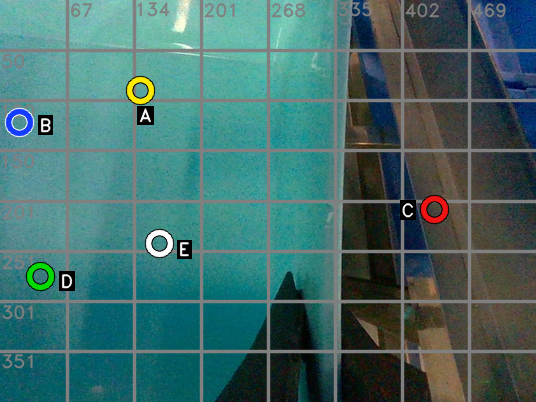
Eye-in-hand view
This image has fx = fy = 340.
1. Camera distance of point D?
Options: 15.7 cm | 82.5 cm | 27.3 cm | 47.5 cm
15.7 cm
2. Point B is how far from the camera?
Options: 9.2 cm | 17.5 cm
17.5 cm
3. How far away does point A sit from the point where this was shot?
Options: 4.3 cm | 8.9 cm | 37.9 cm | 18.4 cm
18.4 cm
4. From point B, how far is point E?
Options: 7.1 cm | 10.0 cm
10.0 cm
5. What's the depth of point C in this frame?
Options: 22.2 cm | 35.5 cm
22.2 cm
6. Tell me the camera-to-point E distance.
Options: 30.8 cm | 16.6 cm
16.6 cm
